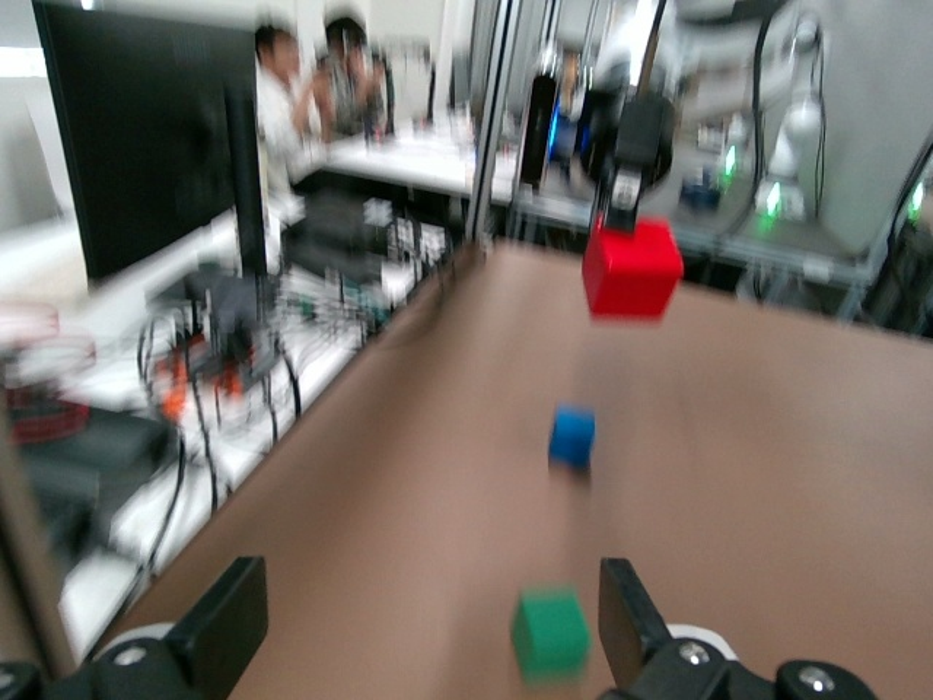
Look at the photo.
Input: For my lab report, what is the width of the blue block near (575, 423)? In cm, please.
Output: 4.9 cm.
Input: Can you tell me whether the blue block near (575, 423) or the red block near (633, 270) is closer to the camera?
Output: The red block.
